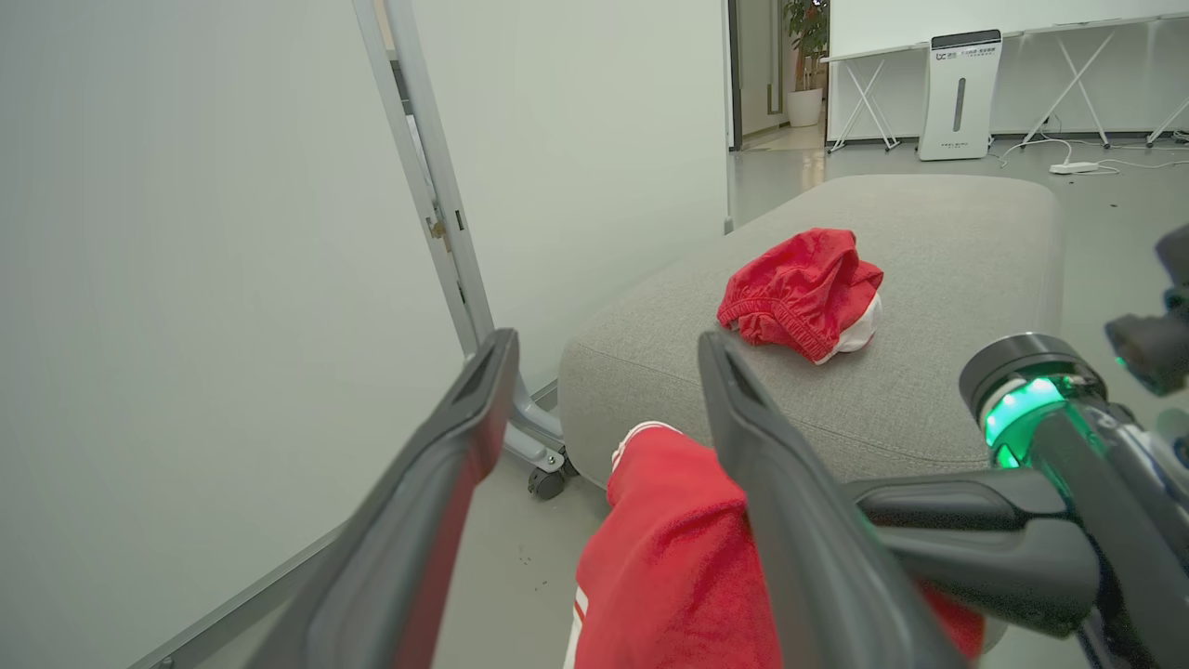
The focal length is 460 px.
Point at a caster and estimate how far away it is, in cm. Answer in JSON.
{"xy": [546, 481], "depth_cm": 80.3}
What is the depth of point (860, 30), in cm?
314.6
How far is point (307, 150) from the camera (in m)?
0.615
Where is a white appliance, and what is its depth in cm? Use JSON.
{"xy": [963, 54], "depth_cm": 247.4}
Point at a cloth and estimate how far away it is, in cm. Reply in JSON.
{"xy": [803, 305], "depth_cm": 43.7}
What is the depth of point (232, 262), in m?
0.574
